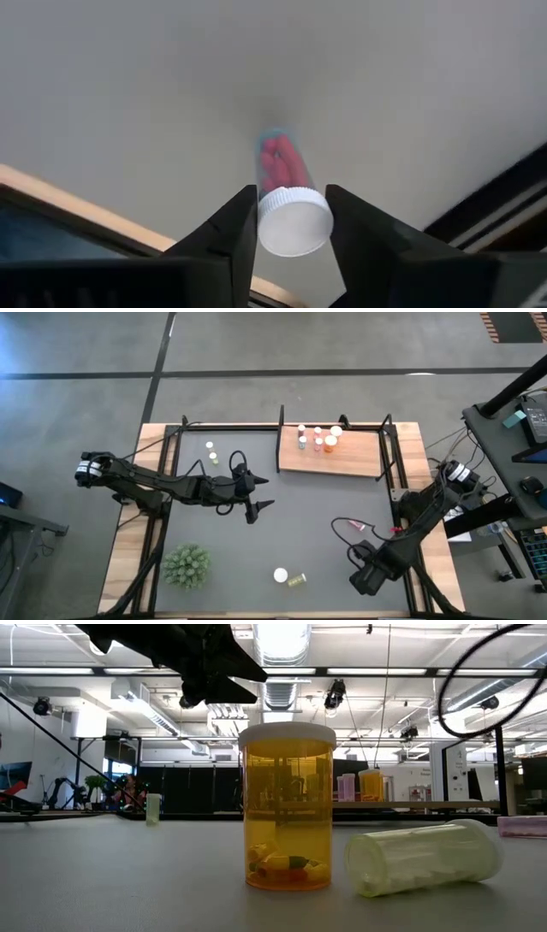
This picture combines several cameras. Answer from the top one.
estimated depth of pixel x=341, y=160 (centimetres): 16.0
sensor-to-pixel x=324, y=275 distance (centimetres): 21.2
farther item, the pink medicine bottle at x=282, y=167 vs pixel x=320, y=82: pixel x=320, y=82
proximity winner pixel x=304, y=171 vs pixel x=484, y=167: pixel x=304, y=171
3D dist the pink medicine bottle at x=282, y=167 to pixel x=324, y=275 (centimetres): 13.6
